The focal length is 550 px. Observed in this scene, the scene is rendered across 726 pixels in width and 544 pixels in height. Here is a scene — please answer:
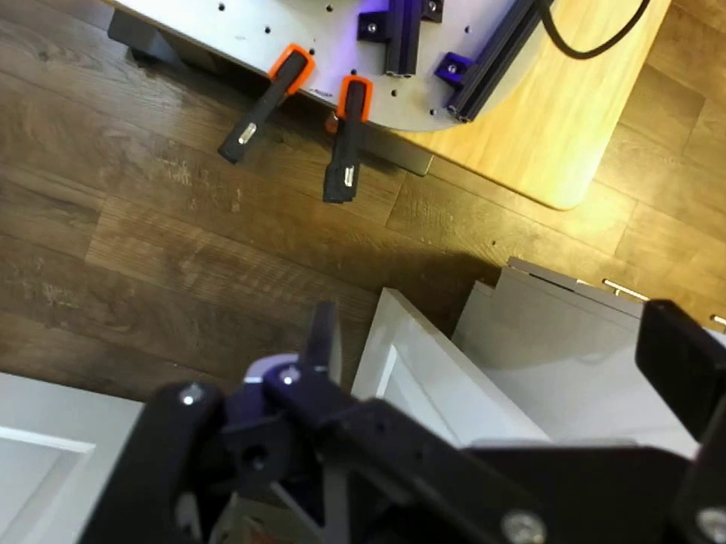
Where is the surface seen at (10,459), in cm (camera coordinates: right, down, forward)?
(-57.6, 30.8, 94.0)

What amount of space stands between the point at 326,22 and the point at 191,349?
0.937m

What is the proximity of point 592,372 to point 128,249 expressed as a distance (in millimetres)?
942

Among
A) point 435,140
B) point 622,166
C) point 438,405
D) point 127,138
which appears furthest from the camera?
point 622,166

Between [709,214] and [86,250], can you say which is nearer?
[86,250]

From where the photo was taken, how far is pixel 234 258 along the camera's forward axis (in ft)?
4.057

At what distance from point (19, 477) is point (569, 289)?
0.954 meters

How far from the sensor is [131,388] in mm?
1255

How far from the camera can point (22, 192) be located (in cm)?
114.8

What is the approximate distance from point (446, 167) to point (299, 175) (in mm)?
341

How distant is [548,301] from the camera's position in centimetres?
100.4

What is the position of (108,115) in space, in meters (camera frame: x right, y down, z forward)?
(-0.512, -0.316, 1.147)

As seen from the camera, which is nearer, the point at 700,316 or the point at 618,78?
the point at 618,78

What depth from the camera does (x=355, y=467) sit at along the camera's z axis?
0.089m

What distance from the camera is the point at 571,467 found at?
0.296ft

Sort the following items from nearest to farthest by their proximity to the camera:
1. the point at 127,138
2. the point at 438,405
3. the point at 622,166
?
1. the point at 438,405
2. the point at 127,138
3. the point at 622,166

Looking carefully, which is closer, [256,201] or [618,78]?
[618,78]

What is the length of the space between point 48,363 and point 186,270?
1.148 ft

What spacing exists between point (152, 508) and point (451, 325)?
51.22 inches

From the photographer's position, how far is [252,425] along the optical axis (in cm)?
11.2

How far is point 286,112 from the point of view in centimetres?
120.1

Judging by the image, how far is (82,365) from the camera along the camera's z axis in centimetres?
122.9

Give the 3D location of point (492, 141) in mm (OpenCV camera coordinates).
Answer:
(127, -127, 535)
